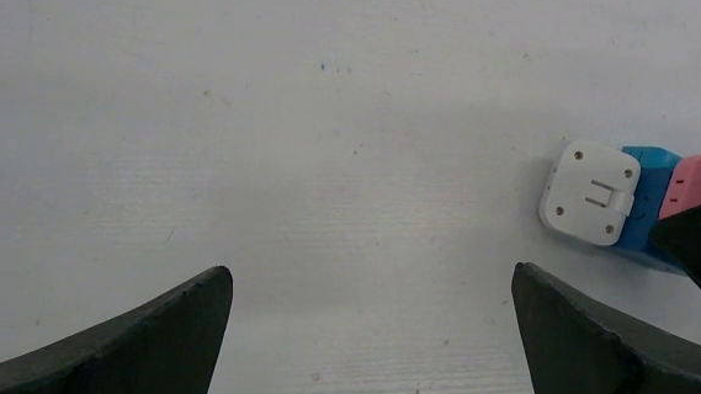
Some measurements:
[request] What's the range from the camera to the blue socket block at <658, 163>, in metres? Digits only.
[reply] 0.316
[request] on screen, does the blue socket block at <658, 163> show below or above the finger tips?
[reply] above
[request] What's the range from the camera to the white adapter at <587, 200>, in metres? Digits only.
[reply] 0.323
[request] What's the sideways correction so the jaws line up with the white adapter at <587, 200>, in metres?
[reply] right: 0.136
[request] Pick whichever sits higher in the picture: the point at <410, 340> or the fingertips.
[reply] the fingertips
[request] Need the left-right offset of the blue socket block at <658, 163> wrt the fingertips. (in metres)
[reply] right: 0.181
